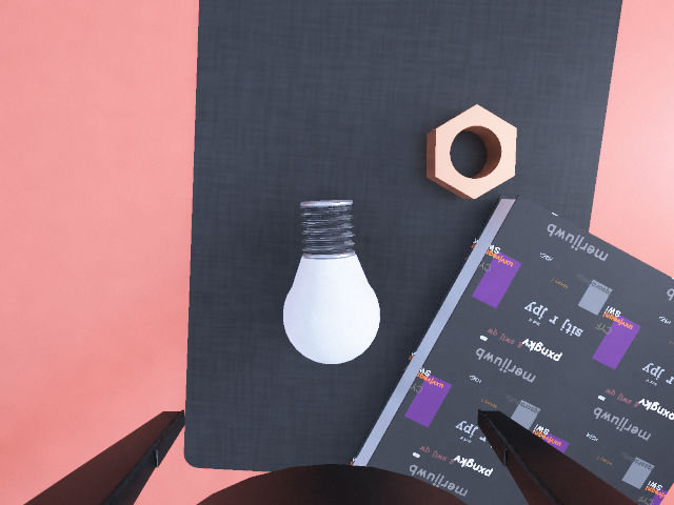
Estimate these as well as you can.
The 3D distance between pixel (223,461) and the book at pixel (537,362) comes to 0.178 m.
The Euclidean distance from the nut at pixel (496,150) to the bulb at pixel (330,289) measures 0.107 m.
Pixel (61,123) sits 0.240 m from the camera.
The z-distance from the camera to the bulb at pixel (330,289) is 0.213 m.
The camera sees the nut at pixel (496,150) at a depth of 0.233 m.
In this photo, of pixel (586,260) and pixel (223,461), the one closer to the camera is pixel (586,260).
